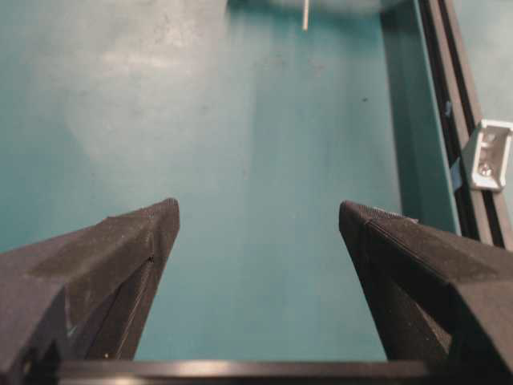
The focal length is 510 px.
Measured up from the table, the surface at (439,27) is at 31 millimetres.
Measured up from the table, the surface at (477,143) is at 55 millimetres.
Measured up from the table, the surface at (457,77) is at 30 millimetres.
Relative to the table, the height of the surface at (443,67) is 35 millimetres.
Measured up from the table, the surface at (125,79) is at 0 millimetres.
